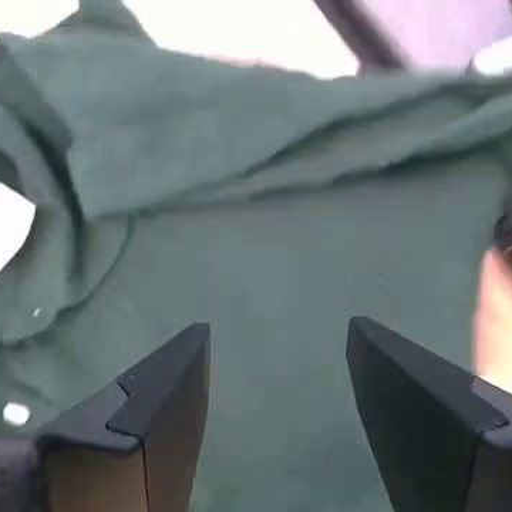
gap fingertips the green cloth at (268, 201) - 11.5 cm.
